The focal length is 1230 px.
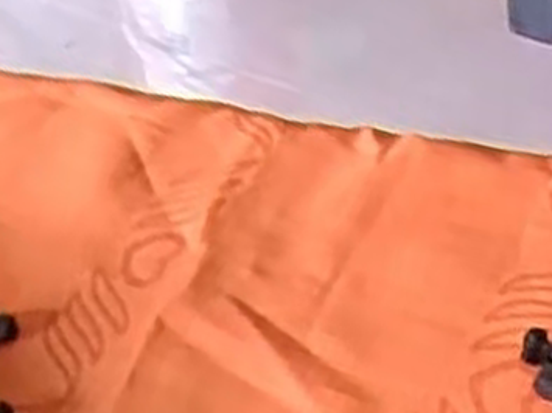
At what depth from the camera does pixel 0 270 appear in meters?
0.574

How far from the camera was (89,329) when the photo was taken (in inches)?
21.05

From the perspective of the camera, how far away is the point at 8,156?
2.102 feet

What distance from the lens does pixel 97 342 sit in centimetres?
52.7

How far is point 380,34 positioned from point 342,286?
1.367 m

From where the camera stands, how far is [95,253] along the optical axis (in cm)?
57.1

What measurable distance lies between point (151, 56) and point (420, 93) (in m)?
0.424

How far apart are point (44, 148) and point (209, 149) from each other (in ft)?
0.293

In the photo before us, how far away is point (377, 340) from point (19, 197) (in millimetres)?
210

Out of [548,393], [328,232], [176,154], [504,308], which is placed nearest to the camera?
[548,393]

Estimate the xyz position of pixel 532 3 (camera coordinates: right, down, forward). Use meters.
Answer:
(0.322, -0.254, 1.522)

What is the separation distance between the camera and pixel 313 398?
47.9 centimetres

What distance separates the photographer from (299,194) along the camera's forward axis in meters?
0.578

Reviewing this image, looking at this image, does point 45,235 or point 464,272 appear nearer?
point 464,272

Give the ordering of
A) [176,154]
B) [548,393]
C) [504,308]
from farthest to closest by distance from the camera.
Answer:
[176,154]
[504,308]
[548,393]

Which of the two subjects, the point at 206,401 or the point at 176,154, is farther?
the point at 176,154

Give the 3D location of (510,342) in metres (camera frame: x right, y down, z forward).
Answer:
(0.092, 0.053, 0.484)

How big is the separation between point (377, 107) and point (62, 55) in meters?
0.486

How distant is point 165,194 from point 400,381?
17.2 centimetres

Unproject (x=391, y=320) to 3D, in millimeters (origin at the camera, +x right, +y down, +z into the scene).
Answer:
(47, 47, 505)

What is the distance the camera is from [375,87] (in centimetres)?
190.9

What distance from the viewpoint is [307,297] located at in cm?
52.5

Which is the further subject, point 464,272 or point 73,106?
point 73,106
